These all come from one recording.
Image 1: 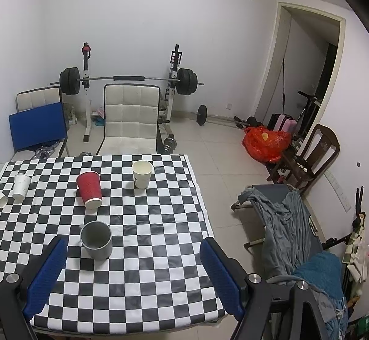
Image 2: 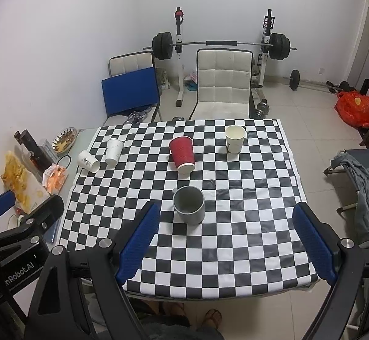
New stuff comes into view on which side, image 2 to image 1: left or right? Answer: right
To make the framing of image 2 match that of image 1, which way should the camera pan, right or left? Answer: right
